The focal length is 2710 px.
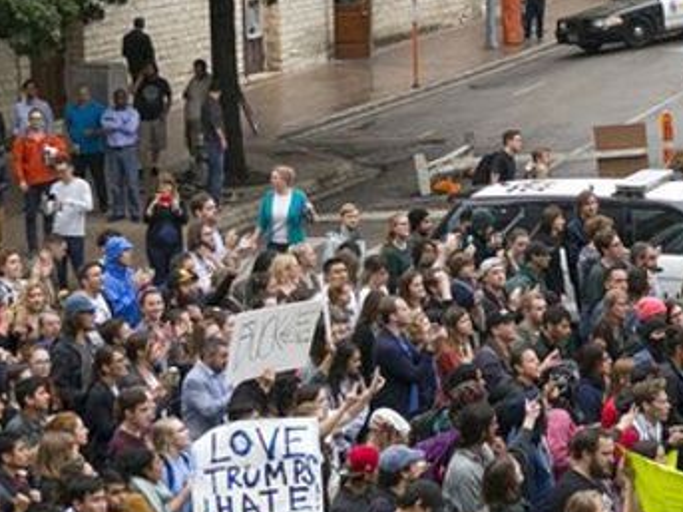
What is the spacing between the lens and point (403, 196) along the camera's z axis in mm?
34291

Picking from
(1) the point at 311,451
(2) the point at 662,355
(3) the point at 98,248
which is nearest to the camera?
(1) the point at 311,451

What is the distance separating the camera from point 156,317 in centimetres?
1848

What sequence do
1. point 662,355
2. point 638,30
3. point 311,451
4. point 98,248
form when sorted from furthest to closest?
point 638,30
point 98,248
point 662,355
point 311,451

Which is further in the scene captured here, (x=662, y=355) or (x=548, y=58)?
(x=548, y=58)

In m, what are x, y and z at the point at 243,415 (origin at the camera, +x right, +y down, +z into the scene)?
(-0.56, 0.93, 15.85)

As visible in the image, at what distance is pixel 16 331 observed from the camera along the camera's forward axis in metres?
18.6

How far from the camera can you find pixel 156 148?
35.0m

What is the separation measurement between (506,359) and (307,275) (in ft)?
12.1

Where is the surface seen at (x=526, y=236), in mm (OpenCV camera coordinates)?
(1469, -160, 21531)

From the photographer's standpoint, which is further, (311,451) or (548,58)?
(548,58)

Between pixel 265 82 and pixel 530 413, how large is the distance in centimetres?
3168

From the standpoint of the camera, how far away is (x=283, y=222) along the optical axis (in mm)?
23689

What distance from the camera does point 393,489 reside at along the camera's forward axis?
43.0 feet

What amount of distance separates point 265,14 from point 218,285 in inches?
1010

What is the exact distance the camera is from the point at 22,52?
3280cm

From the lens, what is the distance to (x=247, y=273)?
2123cm

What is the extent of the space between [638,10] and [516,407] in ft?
112

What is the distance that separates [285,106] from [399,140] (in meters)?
4.35

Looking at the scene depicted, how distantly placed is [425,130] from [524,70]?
23.2 feet

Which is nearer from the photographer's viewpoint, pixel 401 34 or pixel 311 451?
pixel 311 451

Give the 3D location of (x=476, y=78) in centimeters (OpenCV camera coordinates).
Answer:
(230, -301, 4618)

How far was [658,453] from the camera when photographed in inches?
557
